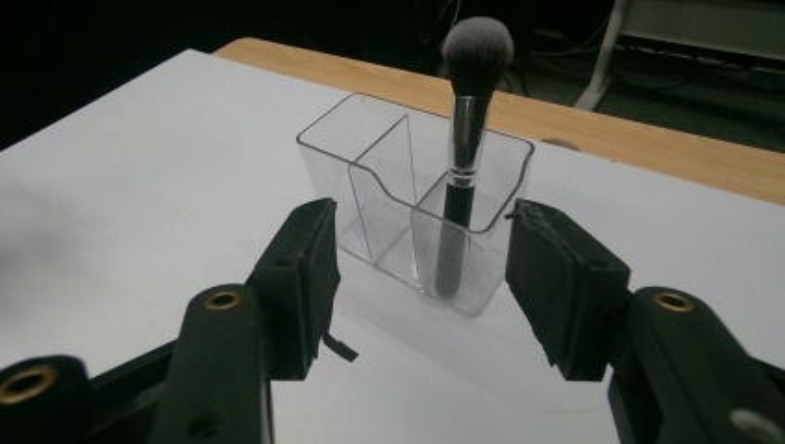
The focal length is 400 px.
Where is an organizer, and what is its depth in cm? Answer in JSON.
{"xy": [382, 219], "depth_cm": 24.1}
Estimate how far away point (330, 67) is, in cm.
55.9
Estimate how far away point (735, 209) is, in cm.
29.5
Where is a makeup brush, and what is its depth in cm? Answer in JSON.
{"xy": [478, 50], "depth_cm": 19.2}
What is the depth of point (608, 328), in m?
0.075
